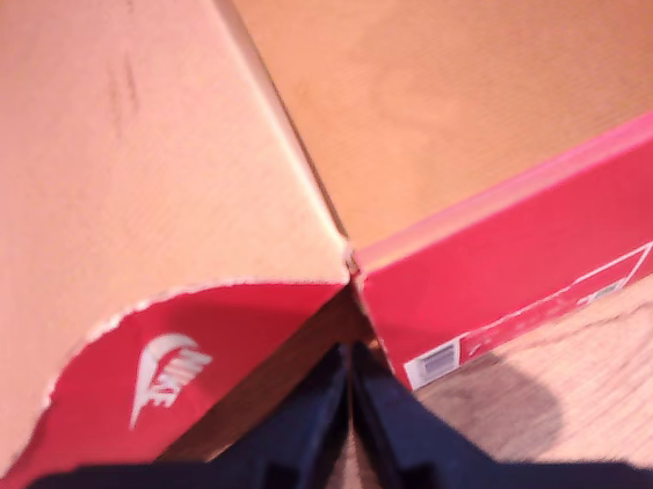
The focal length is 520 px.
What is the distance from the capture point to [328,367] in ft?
0.376

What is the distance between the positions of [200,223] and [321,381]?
0.169 ft

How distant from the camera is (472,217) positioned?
0.101 metres

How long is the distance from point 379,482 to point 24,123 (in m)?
0.218

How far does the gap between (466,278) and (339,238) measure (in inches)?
1.45

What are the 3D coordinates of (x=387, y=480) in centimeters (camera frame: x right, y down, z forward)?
(1.0, 3.7, 8.2)

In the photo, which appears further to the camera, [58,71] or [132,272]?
[58,71]

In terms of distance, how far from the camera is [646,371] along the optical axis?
19.1 centimetres

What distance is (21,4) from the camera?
0.894 feet

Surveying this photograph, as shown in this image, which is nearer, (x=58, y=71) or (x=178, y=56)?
(x=178, y=56)

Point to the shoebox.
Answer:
(530, 285)

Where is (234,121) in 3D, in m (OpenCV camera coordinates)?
(-0.023, -0.031, 0.132)

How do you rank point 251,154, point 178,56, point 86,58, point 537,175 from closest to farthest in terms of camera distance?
1. point 537,175
2. point 251,154
3. point 178,56
4. point 86,58

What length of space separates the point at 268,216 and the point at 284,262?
0.042 ft

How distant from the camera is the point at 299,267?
10.8cm

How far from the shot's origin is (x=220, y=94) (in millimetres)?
138

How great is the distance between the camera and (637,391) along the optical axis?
188mm

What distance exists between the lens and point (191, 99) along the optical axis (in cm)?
14.5
